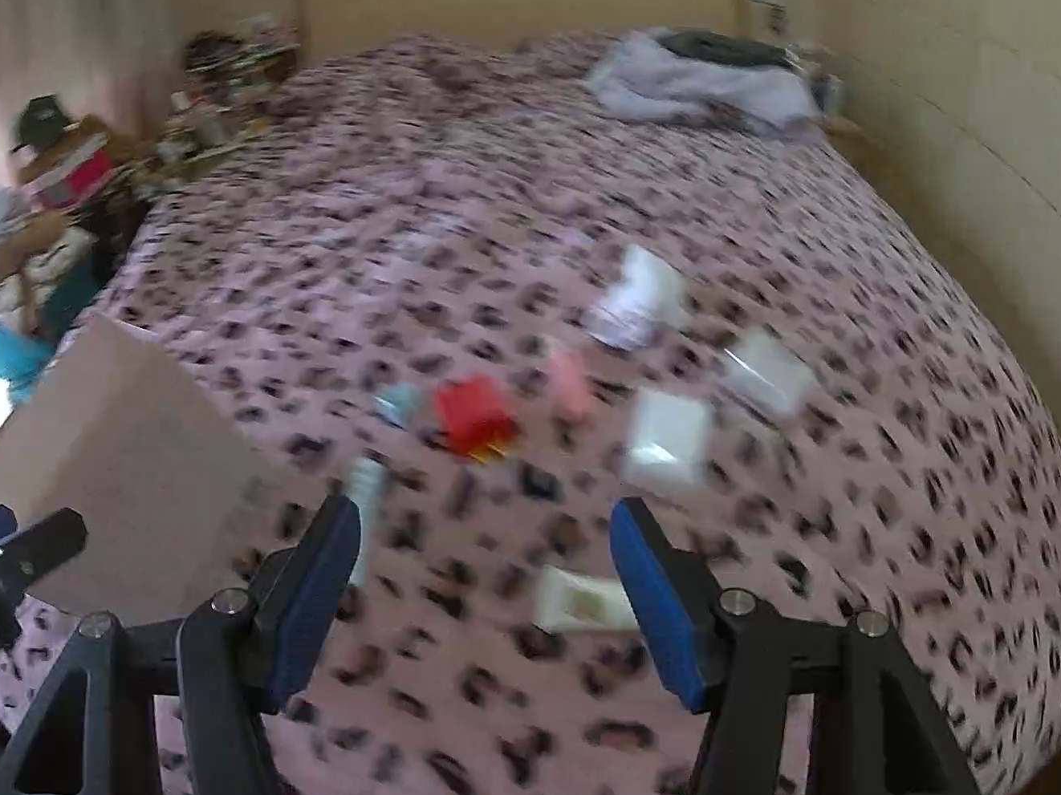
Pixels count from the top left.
To reach the white box located at (115, 450), does the red box located at (472, 415) need to go left or right, judging by the image?
left

Tell me: is the red box located at (472, 415) closer to or farther from the camera than the white box located at (115, 450)?
farther

With the gripper fingers opening to 0.14 m, is the red box located at (472, 415) too wide to fit between them? (Y/N)
N

